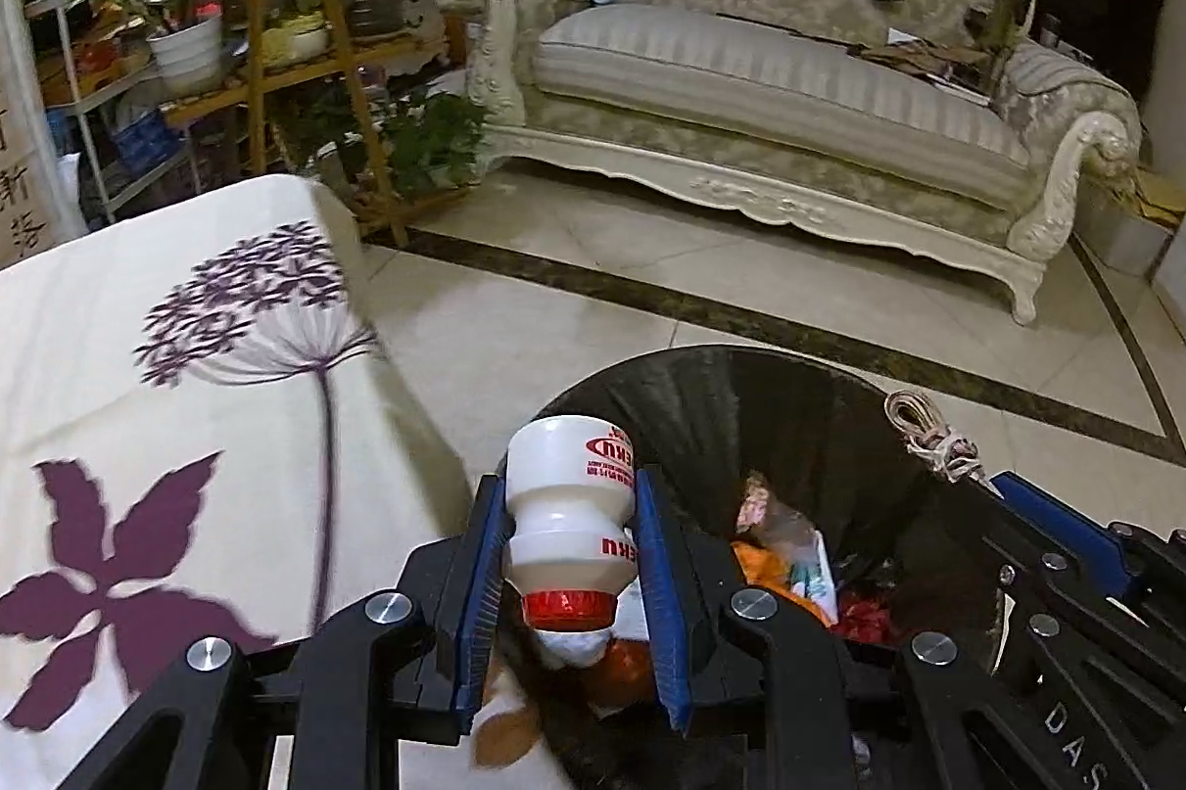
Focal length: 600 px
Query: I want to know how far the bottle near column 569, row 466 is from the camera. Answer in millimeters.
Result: Its depth is about 112 mm.
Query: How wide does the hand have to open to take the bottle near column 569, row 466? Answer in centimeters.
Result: 2.1 cm, roughly.
